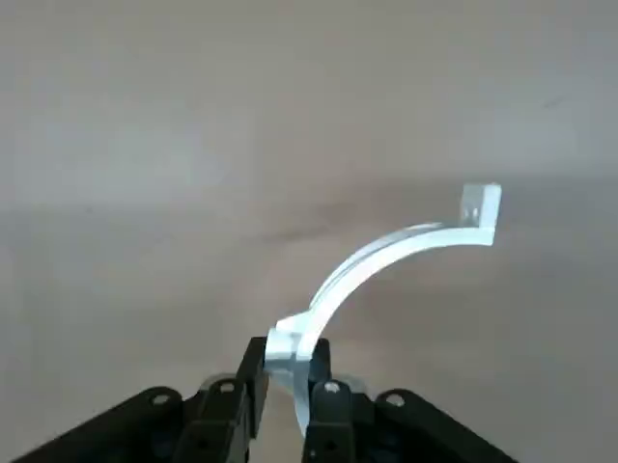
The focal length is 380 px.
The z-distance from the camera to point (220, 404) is 10 centimetres.
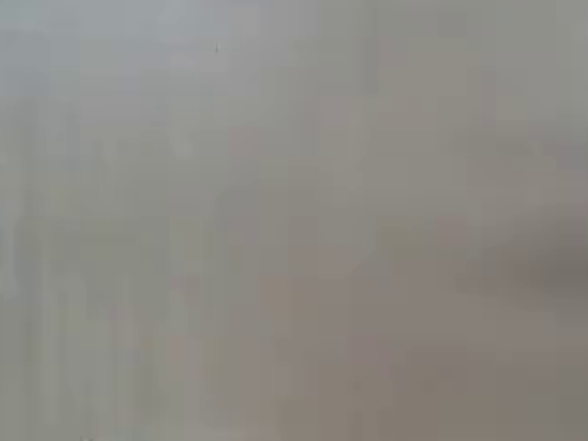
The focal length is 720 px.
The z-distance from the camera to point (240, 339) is 62 centimetres.
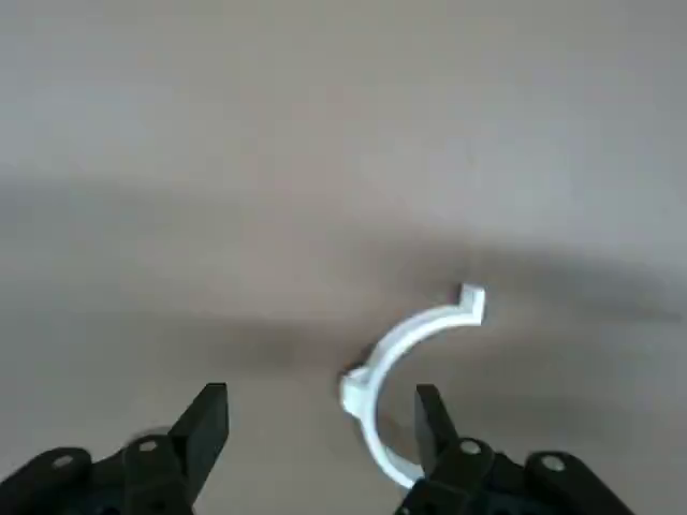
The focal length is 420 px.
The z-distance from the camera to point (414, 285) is 27 centimetres.
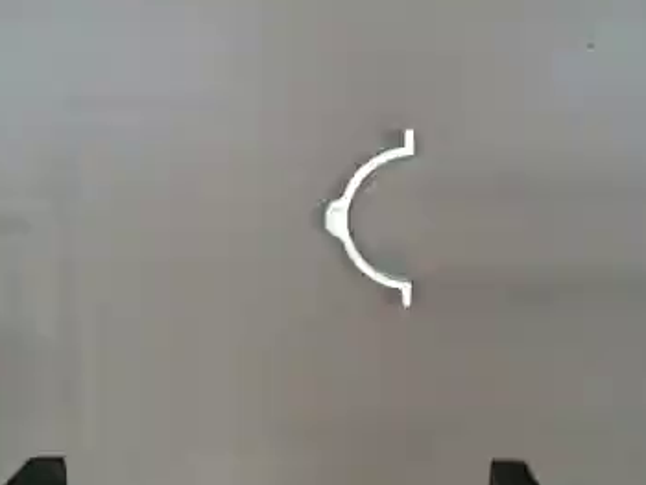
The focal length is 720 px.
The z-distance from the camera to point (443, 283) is 64 centimetres.
